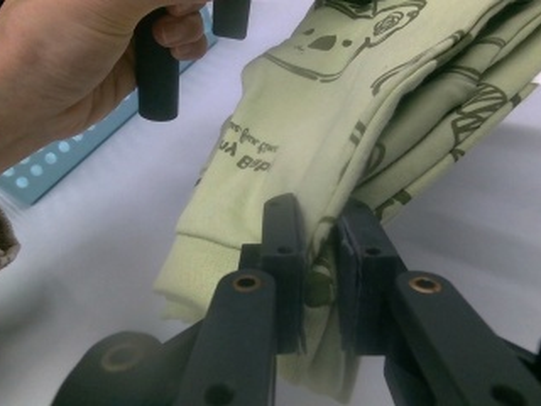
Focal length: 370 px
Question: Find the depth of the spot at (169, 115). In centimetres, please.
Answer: 22.8 cm

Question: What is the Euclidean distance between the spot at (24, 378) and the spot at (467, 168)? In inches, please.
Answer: 11.8 in

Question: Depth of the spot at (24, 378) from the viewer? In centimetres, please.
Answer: 22.5 cm

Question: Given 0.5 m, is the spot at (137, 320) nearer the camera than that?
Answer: Yes

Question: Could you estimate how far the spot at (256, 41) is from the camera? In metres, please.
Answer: 0.394 m

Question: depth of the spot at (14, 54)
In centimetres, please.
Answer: 15.3 cm

